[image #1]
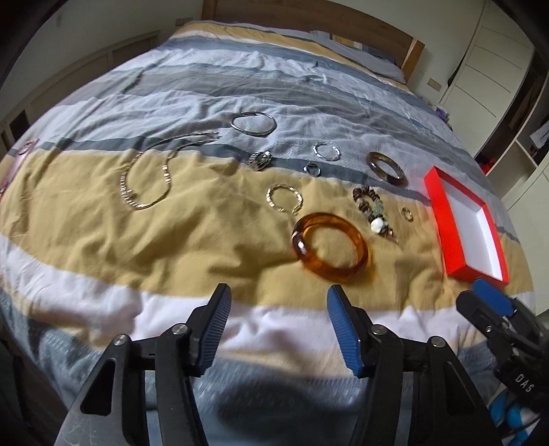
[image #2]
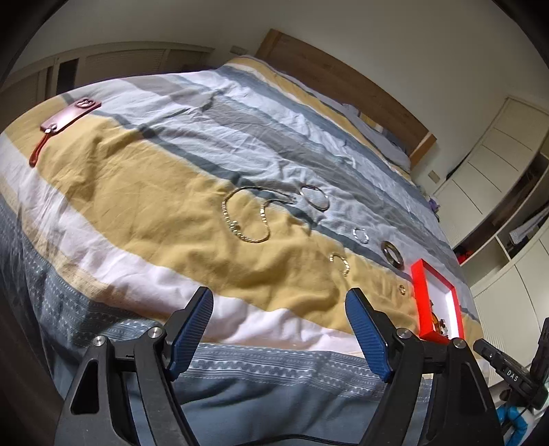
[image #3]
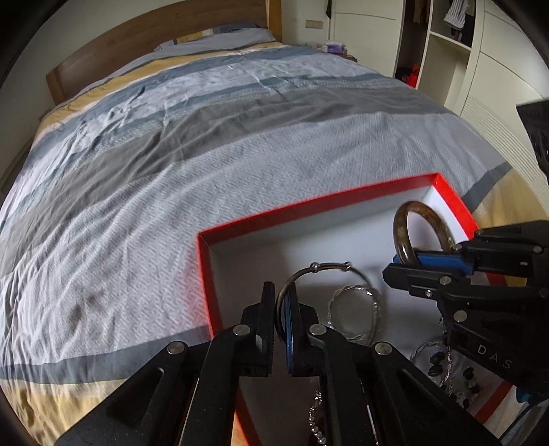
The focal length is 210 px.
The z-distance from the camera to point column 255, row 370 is 66mm.
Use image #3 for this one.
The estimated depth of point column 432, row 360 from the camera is 100mm.
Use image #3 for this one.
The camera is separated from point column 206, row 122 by 270mm.
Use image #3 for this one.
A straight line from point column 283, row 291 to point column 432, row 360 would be 123mm long.
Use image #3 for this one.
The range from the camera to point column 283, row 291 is 111mm.
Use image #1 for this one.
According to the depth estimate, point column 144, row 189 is 198mm from the camera.
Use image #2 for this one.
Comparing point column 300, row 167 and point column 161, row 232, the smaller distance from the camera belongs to point column 161, row 232.
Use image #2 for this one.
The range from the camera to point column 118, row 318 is 133mm.
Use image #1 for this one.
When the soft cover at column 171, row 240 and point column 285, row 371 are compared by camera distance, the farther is the soft cover at column 171, row 240.
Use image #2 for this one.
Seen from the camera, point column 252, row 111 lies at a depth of 602mm.
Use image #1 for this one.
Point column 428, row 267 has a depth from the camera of 218mm.
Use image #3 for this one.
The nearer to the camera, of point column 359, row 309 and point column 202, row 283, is point column 202, row 283.
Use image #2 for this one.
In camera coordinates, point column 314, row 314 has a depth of 242mm.
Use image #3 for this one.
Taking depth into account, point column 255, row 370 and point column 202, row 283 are 55mm apart.
